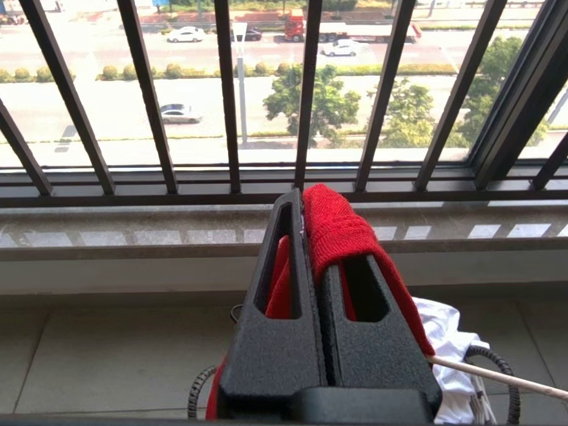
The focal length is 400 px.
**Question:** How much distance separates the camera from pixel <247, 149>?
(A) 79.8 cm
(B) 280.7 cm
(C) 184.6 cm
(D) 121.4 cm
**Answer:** A

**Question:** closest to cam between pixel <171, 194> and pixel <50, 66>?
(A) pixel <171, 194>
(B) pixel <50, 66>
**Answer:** B

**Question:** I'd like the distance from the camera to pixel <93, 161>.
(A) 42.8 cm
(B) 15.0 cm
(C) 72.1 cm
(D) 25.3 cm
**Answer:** C

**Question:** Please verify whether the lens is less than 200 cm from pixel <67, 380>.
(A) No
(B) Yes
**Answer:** B

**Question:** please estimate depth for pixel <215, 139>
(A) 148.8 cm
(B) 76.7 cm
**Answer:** B

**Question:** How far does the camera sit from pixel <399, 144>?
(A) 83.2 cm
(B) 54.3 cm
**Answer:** A

